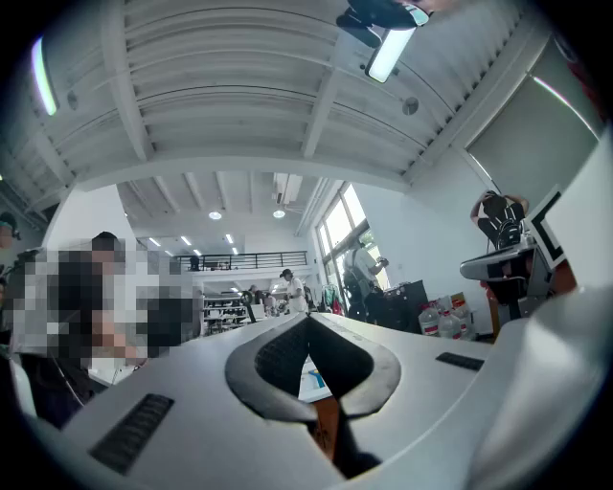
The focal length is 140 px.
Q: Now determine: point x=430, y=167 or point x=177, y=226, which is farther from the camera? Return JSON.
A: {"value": "point x=177, y=226"}
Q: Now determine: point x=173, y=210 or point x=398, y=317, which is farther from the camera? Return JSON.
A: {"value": "point x=173, y=210"}
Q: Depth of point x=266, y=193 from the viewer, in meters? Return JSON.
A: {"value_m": 6.44}
